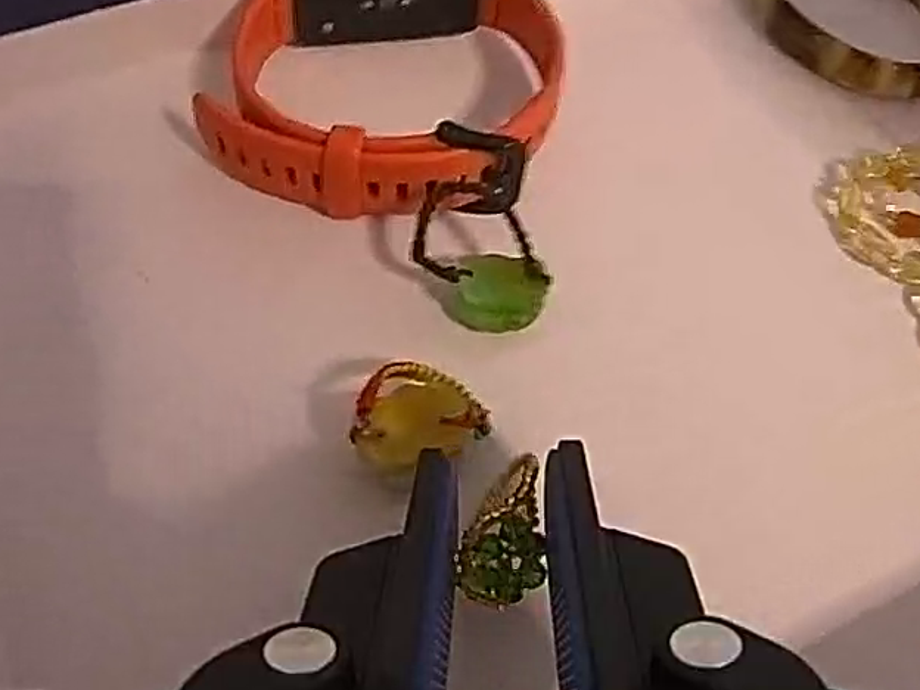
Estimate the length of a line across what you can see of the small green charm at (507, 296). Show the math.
Real span ≈ 1.5 cm
Opposite edges: (454, 283), (543, 305)
Span in the image = √((543 - 454)² + (305 - 283)²) = 92 px
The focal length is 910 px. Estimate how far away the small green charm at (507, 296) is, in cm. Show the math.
Depth = focal length × real span / span in the image = 910 × 1.5 / 92 = 14.8 cm
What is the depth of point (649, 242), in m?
0.168
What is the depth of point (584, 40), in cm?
19.9
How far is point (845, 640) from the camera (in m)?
0.124
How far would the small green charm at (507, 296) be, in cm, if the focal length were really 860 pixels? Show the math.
Depth = focal length × real span / span in the image = 860 × 1.5 / 92 = 14.0 cm
